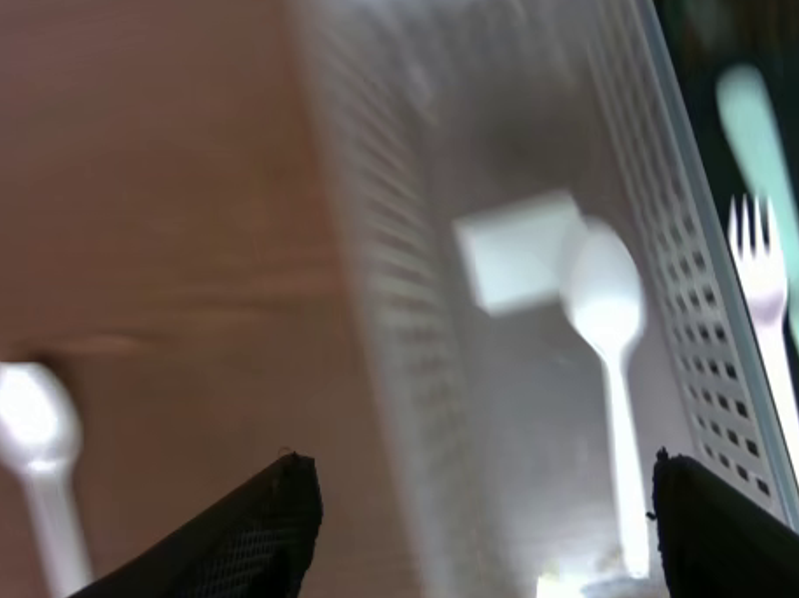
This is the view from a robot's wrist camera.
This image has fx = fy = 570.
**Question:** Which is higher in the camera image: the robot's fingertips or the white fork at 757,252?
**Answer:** the white fork at 757,252

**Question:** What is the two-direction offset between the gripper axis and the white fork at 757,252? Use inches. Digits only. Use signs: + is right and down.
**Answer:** [5.2, 1.2]

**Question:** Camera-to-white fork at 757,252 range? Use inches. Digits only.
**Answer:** 10.5

